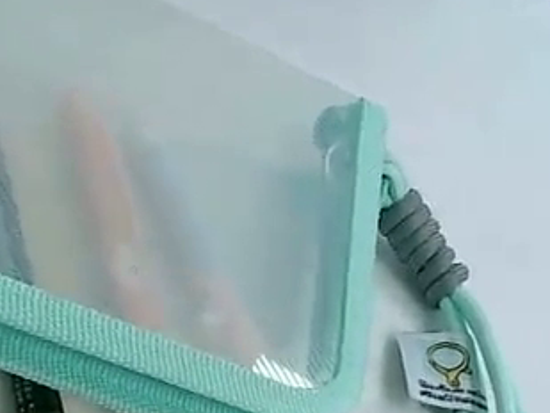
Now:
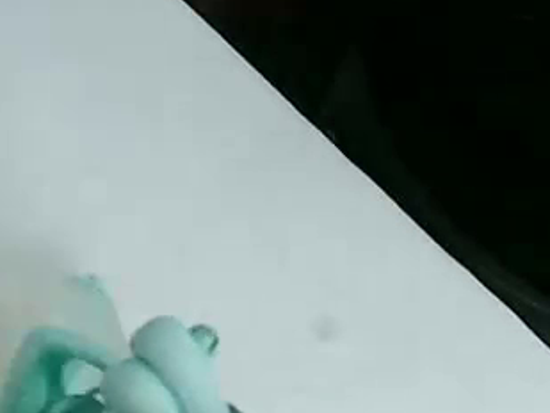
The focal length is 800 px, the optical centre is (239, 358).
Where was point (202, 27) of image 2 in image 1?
out of view
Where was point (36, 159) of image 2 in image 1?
out of view
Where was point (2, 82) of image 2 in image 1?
out of view
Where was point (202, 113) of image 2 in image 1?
out of view
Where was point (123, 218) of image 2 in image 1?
out of view
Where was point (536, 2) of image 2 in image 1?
out of view
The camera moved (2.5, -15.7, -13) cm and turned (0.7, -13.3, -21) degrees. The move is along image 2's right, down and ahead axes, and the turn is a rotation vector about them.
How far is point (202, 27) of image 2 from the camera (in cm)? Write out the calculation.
Match in image 1: out of view, so can't triangulate
Depth by eye ≈ 48.5 cm
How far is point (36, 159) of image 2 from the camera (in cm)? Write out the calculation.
Match in image 1: out of view, so can't triangulate
Depth by eye ≈ 42.0 cm
